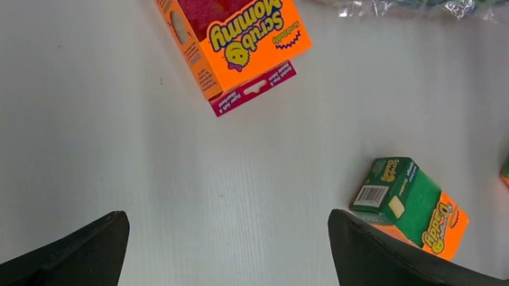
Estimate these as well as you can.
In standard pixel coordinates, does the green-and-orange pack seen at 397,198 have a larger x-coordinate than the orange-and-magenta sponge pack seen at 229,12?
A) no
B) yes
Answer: B)
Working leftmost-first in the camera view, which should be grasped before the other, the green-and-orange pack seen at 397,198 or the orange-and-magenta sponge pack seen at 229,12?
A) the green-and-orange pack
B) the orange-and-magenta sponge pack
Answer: B)
